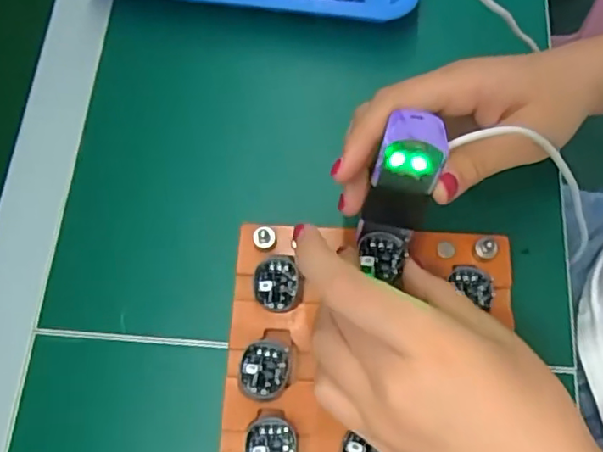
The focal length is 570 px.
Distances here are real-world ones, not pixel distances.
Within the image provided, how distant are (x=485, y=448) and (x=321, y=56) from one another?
264mm

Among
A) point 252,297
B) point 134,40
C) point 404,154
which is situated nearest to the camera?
point 404,154

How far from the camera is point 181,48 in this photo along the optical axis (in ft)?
1.20

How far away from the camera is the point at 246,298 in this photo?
311 millimetres

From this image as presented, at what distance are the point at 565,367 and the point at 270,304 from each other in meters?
0.16

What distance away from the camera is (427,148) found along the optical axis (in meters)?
0.23

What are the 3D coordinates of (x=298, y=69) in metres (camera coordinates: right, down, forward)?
(-0.002, -0.104, 0.378)

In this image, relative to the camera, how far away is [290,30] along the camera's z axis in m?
0.37

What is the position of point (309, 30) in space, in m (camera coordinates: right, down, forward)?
(0.006, -0.127, 0.372)

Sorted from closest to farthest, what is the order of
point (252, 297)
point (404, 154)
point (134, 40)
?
1. point (404, 154)
2. point (252, 297)
3. point (134, 40)

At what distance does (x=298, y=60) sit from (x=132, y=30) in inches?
4.24

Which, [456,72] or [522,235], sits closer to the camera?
[456,72]

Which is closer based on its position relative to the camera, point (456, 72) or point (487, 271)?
point (456, 72)

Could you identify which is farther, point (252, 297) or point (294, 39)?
point (294, 39)

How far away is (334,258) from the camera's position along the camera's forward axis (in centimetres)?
21.2

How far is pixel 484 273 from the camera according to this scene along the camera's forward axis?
30.8 cm

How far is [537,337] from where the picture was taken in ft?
1.05

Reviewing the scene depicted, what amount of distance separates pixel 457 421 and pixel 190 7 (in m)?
0.29

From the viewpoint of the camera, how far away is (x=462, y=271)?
308 millimetres

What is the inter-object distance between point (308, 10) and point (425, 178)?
17.3 centimetres

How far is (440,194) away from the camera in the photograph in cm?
24.6

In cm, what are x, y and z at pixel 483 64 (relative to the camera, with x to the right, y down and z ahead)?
(8.4, -7.4, 26.1)
